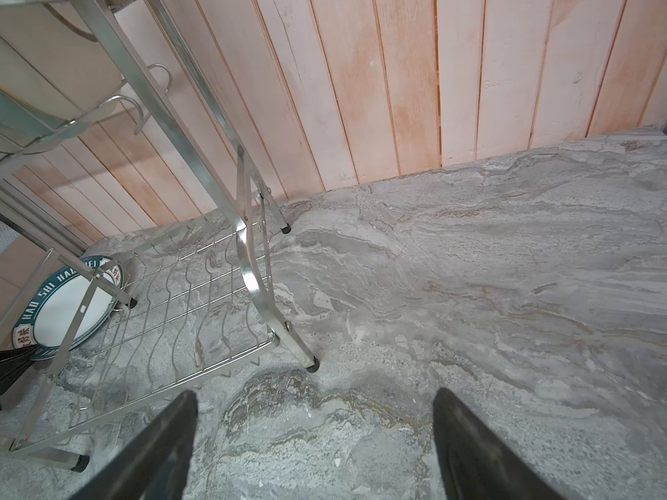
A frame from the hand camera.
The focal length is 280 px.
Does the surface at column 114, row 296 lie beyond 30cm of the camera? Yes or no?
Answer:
yes
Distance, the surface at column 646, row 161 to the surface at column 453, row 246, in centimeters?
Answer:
A string stretched from the surface at column 646, row 161 to the surface at column 453, row 246 would measure 24cm.
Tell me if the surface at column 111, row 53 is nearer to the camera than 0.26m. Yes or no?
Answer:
yes
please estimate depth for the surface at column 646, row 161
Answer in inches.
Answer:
The surface at column 646, row 161 lies at roughly 14in from the camera.
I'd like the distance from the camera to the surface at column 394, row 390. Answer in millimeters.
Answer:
In camera coordinates, the surface at column 394, row 390 has a depth of 282mm.
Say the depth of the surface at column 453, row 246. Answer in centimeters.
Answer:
Along the camera's viewing axis, the surface at column 453, row 246 is 36cm out.
